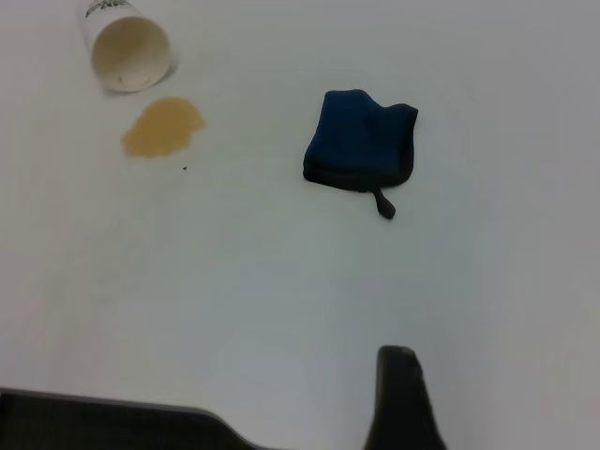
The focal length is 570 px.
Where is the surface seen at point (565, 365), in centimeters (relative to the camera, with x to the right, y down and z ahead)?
(22.4, 11.2, 47.6)

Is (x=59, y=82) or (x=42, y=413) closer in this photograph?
(x=42, y=413)

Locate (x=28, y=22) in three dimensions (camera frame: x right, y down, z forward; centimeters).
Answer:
(-32.9, -25.8, 71.2)

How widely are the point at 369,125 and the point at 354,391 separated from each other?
27.6 cm

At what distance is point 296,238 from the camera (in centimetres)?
54.3

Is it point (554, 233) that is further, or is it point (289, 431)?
point (554, 233)

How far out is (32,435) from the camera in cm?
45.2

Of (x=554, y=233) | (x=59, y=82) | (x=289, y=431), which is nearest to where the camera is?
(x=289, y=431)

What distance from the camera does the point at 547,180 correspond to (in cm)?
57.5

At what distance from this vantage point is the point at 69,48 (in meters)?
0.686

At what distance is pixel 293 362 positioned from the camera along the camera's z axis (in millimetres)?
480

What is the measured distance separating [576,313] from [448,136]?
218 mm

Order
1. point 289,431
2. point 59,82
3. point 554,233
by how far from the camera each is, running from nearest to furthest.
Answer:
point 289,431
point 554,233
point 59,82

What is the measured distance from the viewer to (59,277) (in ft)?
1.721

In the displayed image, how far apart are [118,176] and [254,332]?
223mm

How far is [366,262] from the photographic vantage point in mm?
529

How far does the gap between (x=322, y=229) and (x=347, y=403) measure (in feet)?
0.545

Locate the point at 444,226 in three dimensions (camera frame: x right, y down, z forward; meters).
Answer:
(0.144, -0.003, 0.549)

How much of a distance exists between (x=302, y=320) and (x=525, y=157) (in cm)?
29.1

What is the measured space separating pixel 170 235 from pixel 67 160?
0.487ft

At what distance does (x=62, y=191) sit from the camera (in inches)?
22.67

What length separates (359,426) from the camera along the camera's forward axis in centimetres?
45.3

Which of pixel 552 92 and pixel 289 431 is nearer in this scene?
pixel 289 431
